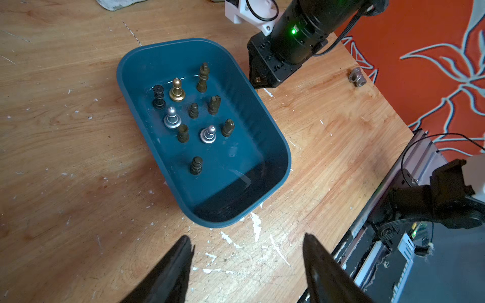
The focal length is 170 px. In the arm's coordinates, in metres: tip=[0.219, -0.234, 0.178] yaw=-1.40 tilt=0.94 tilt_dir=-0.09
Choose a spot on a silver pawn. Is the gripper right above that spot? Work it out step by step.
Silver pawn: at (172, 120)
Where the gripper would land: (205, 233)
Error right in the image ≈ -0.067 m
Error up in the image ≈ 0.147 m
Image right, in the arm's axes = (cos(yaw), sin(yaw)) = (cos(-1.40), sin(-1.40)) = (0.170, -0.985)
Image up, in the arm's axes = (-sin(yaw), cos(yaw)) = (0.985, 0.170)
Move = error right * image right + error up * image up = -0.067 * (0.170, -0.985) + 0.147 * (0.985, 0.170) = (0.133, 0.091) m
Goal = tip + move = (0.219, -0.234) + (0.133, 0.091) = (0.352, -0.143) m
Distance to move = sqrt(0.133^2 + 0.091^2) = 0.161 m
Lined up (within 0.02 m)? 0.161 >= 0.02, so no
